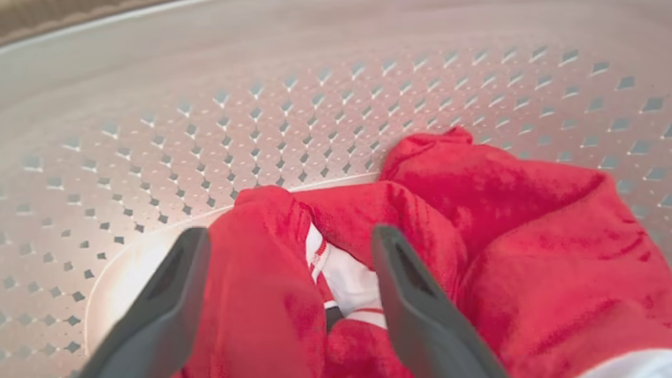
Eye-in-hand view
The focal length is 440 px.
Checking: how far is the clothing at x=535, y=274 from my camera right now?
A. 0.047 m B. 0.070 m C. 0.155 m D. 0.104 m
C. 0.155 m

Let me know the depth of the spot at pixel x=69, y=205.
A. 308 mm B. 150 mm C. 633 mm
B. 150 mm

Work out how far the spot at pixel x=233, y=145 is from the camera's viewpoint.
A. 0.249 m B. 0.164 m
B. 0.164 m

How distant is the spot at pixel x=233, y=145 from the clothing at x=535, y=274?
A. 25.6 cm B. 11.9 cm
B. 11.9 cm

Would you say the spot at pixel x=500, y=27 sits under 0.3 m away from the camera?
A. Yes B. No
A. Yes

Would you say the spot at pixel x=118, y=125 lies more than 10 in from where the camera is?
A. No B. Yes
A. No

